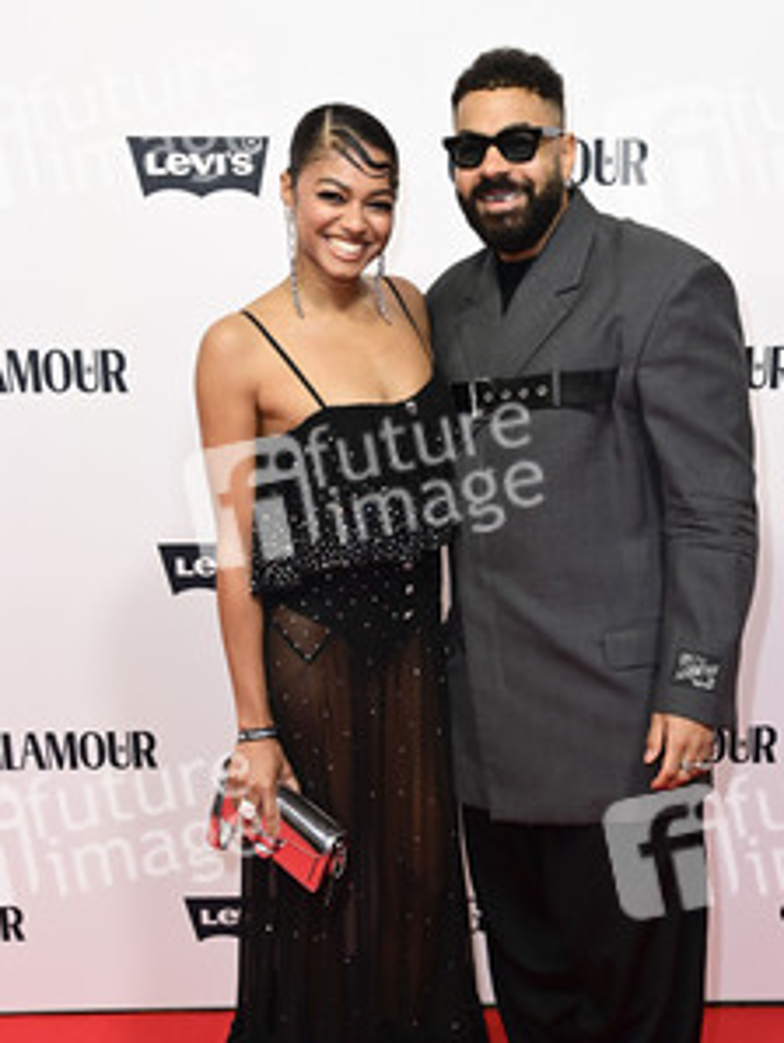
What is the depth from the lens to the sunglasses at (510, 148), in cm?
206.2
